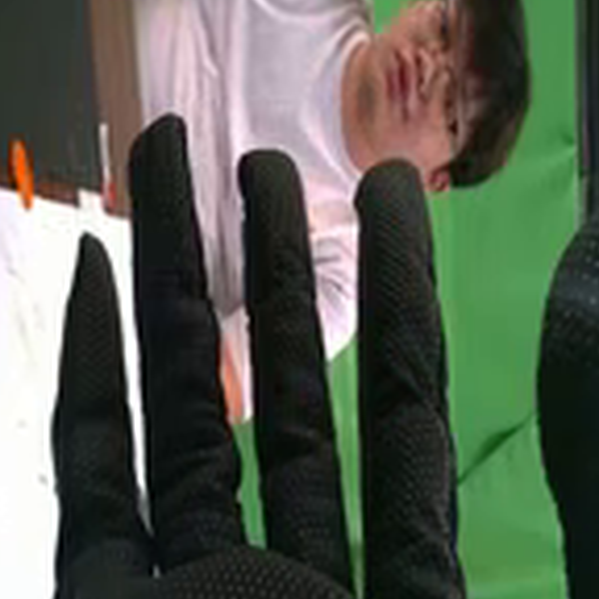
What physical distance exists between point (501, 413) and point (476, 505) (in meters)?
0.150

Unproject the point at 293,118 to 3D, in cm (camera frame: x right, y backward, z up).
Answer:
(-1.3, -78.0, 16.4)

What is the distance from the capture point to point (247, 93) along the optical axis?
769mm

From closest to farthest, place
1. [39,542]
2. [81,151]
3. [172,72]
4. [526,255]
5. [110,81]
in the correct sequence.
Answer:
1. [39,542]
2. [81,151]
3. [110,81]
4. [172,72]
5. [526,255]

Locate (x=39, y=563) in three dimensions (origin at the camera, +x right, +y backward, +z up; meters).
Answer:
(-0.129, -0.215, -0.073)

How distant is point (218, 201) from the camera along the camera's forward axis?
77.2 centimetres

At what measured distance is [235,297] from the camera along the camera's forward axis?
78.9 cm

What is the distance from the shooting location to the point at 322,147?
0.787 m

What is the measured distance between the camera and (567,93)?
4.368ft

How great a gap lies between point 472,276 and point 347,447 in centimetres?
41.7

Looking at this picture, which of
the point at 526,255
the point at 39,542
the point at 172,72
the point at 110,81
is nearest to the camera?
the point at 39,542

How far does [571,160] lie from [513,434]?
1.413ft

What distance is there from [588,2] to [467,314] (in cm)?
143.8

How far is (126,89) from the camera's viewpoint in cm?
42.1

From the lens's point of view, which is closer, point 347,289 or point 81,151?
point 81,151

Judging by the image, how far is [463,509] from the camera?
4.125 feet

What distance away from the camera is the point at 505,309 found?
129.9 centimetres

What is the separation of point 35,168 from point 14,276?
0.044m

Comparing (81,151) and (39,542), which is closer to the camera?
(39,542)

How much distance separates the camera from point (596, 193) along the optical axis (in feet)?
7.210

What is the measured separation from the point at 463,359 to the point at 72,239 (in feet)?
3.837

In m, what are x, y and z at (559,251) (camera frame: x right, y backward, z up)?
(0.667, -1.304, 0.066)
